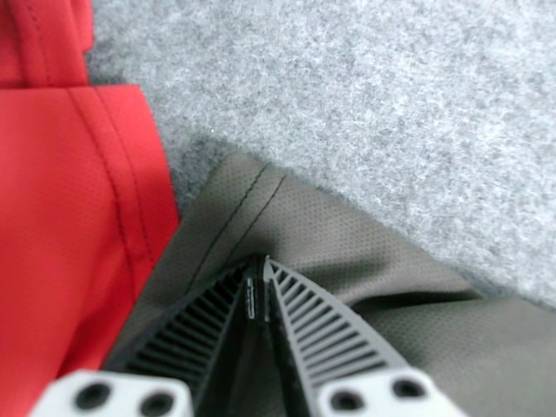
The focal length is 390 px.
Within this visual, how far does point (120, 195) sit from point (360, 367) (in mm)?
93

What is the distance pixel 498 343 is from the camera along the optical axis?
0.14 metres

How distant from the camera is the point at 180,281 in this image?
130 mm

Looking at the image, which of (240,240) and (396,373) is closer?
(396,373)

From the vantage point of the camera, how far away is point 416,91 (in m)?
0.16

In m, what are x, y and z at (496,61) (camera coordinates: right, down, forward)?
(0.093, -0.060, 0.163)

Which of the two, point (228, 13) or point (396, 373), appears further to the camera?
point (228, 13)

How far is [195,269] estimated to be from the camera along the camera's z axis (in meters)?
0.13

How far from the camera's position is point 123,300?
134 mm

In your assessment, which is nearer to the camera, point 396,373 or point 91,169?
point 396,373

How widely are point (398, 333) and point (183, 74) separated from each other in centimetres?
12.2

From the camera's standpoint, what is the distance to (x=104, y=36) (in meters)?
0.14

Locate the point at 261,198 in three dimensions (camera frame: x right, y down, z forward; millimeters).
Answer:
(-3, -2, 133)

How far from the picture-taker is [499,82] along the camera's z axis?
0.534 feet

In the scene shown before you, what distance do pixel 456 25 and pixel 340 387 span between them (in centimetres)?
15.0

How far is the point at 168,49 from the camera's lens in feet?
0.48

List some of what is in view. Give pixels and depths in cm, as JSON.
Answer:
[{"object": "red cloth", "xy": [70, 192], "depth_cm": 12.2}]

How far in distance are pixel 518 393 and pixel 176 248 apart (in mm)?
130
